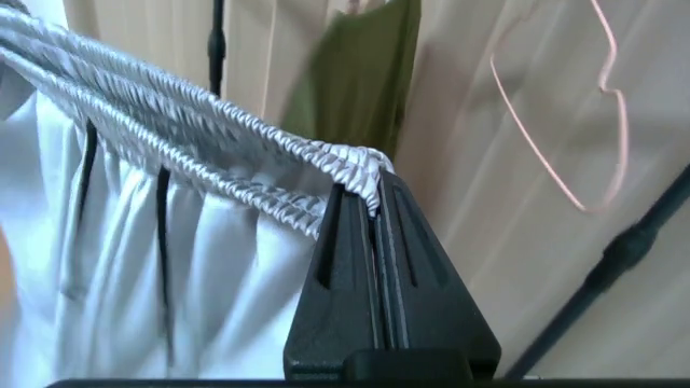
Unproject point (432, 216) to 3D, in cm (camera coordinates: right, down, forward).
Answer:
(19.2, 4.6, 76.2)

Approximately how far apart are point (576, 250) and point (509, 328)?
9.98 inches

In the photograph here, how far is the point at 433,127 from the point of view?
674mm

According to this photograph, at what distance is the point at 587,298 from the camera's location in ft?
1.430

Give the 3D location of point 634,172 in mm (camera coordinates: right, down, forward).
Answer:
(467, -36, 558)

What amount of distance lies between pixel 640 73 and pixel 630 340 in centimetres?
51.3

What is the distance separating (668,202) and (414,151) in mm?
419

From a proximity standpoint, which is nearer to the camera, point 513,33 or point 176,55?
point 513,33

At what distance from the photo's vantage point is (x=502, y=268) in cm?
73.9

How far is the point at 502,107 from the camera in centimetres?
60.2

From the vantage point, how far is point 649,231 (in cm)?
37.4

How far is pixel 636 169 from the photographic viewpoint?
1.817 ft

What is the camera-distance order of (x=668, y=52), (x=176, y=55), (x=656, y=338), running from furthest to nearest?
(x=176, y=55)
(x=656, y=338)
(x=668, y=52)

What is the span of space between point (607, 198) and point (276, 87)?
0.682 metres

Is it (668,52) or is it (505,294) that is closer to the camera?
(668,52)

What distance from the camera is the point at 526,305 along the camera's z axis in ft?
2.467

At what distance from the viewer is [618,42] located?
49.6 cm

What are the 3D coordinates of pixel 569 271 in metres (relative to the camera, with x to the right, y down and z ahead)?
(0.438, 0.148, 0.675)

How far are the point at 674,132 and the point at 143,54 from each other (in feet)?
3.829

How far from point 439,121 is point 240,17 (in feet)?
1.553

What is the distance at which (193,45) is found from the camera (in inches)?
32.95

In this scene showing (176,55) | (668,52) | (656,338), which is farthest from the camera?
(176,55)
